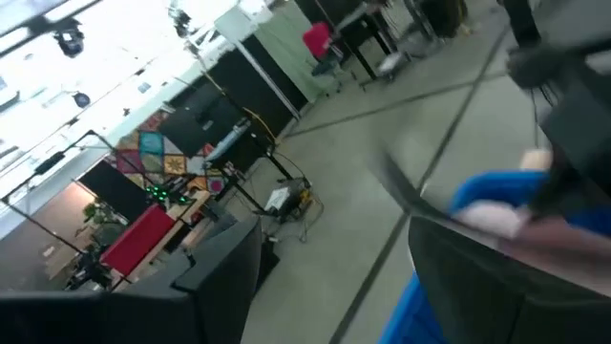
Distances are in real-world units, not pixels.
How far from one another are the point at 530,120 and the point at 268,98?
4007 mm

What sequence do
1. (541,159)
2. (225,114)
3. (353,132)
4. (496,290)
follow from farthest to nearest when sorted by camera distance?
(353,132), (225,114), (541,159), (496,290)

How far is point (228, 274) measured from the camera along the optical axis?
0.072m

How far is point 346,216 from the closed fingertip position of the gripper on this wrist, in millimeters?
2461

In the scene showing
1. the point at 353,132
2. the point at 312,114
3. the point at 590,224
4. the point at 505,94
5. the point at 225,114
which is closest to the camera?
the point at 590,224

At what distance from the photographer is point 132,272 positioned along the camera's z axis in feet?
7.611

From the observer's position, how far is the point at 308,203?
309.8 centimetres

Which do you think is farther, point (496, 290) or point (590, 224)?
point (590, 224)

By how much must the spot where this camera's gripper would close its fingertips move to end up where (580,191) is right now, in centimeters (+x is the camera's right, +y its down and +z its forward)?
(18.2, -0.7, 10.6)

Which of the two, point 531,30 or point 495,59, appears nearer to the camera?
point 531,30

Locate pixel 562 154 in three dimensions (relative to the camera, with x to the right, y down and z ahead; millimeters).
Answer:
(182, -15, 218)

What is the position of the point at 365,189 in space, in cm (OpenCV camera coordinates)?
(48.3, 12.6, 262.8)

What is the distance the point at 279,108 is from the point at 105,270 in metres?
3.616

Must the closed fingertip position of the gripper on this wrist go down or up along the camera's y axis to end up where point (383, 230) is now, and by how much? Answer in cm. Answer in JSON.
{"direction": "down", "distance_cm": 36.5}

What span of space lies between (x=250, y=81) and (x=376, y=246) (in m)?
3.895

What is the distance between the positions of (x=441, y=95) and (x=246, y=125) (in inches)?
73.81

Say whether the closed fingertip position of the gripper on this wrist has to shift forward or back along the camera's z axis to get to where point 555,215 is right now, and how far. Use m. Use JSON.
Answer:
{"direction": "forward", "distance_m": 0.123}

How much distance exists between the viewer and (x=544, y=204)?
236 mm

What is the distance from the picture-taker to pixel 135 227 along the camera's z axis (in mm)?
2361

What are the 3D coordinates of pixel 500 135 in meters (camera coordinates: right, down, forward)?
(1.273, -0.262, 2.028)

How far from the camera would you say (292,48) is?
17.255 feet

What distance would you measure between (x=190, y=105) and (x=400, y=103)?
7.089 ft

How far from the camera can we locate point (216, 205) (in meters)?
2.793

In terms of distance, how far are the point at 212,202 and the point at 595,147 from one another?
9.223ft

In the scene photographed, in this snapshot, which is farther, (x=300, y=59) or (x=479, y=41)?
(x=300, y=59)

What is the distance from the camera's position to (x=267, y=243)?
281.3 cm

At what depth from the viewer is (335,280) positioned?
6.836 ft
